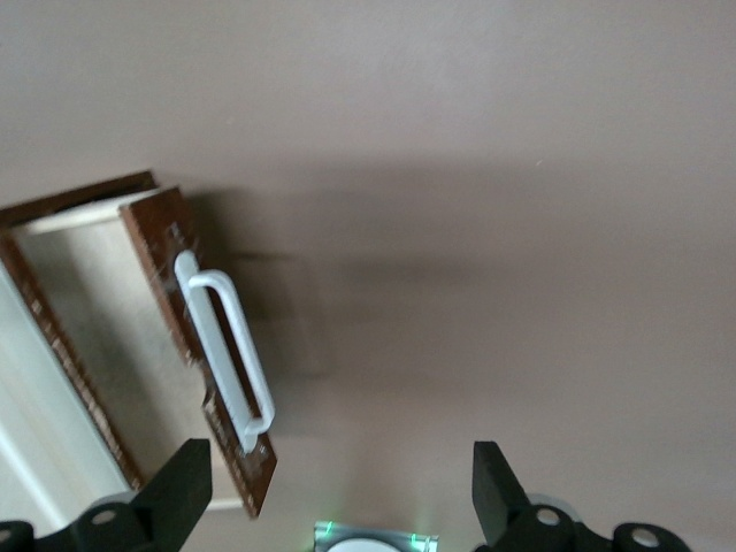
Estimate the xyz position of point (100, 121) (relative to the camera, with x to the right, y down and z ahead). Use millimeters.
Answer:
(-302, -180, 494)

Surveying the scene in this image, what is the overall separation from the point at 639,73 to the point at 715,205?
16.0 cm

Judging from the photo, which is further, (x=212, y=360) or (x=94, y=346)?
(x=94, y=346)

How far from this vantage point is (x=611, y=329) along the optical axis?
1.726ft

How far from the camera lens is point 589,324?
20.72 inches

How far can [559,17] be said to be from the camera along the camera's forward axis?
0.405 meters

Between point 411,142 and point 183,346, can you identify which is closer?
point 183,346

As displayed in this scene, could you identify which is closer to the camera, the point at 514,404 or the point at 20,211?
the point at 20,211

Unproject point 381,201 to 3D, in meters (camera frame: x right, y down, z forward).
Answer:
(0.010, -0.090, 0.495)

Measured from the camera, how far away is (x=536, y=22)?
40.9cm

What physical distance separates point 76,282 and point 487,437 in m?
0.525

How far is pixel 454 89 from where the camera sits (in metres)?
0.440

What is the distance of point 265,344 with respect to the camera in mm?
593

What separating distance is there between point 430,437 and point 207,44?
0.551 m

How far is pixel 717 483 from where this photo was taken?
600 mm

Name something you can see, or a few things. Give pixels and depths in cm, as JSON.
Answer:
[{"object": "drawer", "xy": [92, 334], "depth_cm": 44.0}, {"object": "handle", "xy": [224, 351], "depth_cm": 41.9}]

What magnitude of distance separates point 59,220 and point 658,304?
1.978 ft

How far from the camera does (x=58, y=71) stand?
1.566 feet
